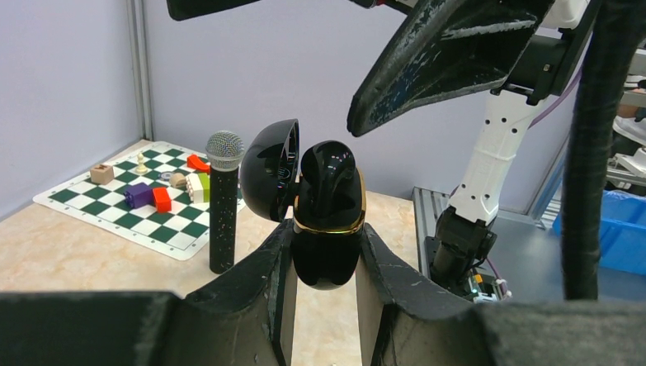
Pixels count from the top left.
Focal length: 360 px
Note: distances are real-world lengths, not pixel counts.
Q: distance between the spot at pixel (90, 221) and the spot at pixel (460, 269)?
around 0.643 m

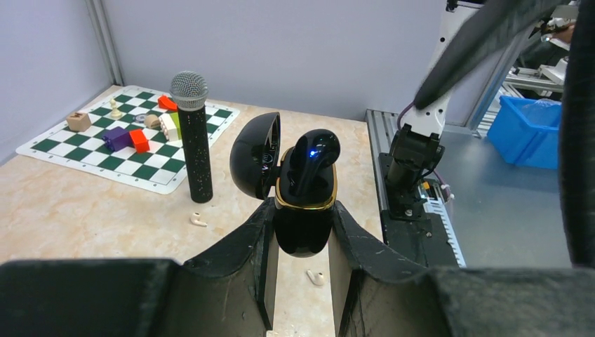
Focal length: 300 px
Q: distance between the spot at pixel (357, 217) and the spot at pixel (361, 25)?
around 0.471 m

